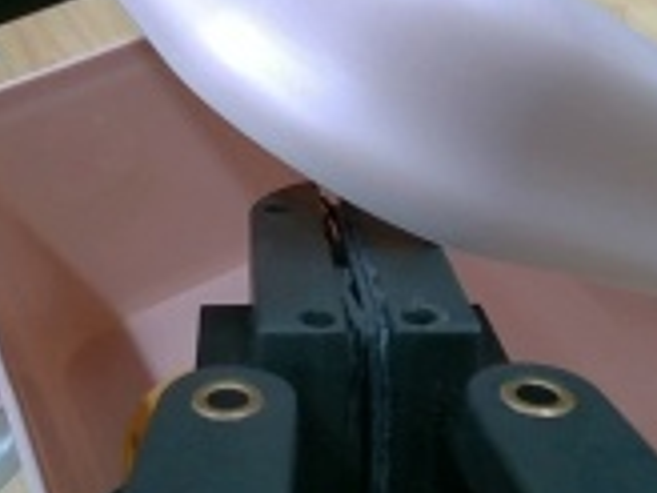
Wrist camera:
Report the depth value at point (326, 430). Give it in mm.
81 mm.
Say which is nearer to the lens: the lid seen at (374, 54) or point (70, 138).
The lid seen at (374, 54) is nearer.
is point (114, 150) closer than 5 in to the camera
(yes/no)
no
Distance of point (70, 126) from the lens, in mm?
Depth: 300 mm.
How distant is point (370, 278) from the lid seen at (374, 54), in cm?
I get 2.2 cm.
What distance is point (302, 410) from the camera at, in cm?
Approximately 8.0 cm.
